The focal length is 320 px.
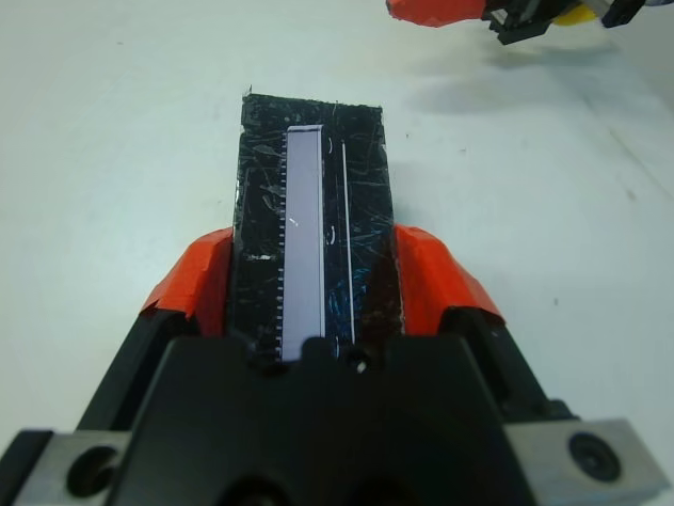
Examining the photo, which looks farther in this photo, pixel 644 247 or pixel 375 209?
pixel 644 247

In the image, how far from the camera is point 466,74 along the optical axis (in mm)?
222

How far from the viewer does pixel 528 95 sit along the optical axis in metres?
0.21

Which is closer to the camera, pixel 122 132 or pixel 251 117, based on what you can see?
pixel 251 117

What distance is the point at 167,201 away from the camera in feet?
0.51

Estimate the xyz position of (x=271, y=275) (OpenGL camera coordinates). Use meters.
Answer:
(-0.022, -0.008, -0.104)

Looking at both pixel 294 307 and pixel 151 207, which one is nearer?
pixel 294 307

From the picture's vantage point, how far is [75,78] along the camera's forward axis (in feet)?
0.64

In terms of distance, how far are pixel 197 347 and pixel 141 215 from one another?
0.393 ft

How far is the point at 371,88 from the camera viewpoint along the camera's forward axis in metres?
0.21

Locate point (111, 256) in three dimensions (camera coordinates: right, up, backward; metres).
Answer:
(-0.099, -0.002, -0.136)

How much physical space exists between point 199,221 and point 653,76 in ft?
1.06

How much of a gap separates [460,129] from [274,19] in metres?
0.17

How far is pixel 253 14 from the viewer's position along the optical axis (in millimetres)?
251

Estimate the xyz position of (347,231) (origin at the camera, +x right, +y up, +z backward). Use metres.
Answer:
(0.004, 0.008, -0.115)

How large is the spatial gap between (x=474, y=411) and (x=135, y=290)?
5.17 inches

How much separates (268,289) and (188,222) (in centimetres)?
7.1

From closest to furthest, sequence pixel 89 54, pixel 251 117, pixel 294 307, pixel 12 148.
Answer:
pixel 294 307
pixel 251 117
pixel 12 148
pixel 89 54

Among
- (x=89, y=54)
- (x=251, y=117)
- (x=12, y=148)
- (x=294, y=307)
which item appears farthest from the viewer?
(x=89, y=54)

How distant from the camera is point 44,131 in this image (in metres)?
0.17

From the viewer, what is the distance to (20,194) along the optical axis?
0.487 ft

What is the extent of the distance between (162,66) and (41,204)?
12.0cm

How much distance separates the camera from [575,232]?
6.19 inches
